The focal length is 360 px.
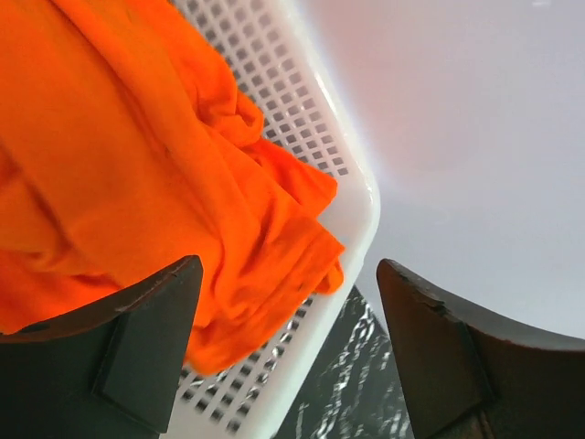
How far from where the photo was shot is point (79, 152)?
0.19 meters

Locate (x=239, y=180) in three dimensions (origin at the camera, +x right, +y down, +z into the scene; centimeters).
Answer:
(-3.8, -3.0, 25.4)

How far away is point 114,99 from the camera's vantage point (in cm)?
20.3

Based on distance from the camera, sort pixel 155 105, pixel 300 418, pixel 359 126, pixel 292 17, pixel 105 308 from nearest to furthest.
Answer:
pixel 105 308
pixel 155 105
pixel 292 17
pixel 359 126
pixel 300 418

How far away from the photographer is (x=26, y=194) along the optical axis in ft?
0.56

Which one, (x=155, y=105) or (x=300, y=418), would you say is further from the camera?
(x=300, y=418)

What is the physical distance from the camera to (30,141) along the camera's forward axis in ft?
0.56

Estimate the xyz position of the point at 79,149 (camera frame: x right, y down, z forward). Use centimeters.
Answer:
(-11.5, -3.9, 18.8)

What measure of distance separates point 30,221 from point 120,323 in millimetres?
129

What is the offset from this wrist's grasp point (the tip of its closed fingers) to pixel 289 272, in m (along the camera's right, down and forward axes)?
(-0.001, 0.014, 0.095)

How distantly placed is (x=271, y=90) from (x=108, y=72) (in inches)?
4.35

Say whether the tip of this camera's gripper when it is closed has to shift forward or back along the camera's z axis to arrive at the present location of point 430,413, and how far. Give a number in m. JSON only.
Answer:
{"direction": "back", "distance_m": 0.054}

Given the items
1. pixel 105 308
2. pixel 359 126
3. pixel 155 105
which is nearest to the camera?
pixel 105 308

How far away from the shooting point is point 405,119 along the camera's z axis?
0.25 metres

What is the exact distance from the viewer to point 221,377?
234mm

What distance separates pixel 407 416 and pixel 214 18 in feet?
1.97

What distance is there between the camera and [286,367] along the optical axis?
9.09 inches

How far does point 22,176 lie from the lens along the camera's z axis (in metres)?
0.17

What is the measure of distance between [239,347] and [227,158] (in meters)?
0.13

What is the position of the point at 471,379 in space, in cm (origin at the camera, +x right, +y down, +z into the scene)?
(3.7, 3.3, 7.4)

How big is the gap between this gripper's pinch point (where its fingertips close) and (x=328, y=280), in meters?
0.11

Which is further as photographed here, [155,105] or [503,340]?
[155,105]

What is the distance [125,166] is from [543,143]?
0.25 metres

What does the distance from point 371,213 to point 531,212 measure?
0.377 feet

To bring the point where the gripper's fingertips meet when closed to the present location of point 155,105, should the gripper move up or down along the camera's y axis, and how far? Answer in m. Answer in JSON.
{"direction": "up", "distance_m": 0.086}

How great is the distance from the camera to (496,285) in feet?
1.08

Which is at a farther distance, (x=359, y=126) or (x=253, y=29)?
(x=359, y=126)
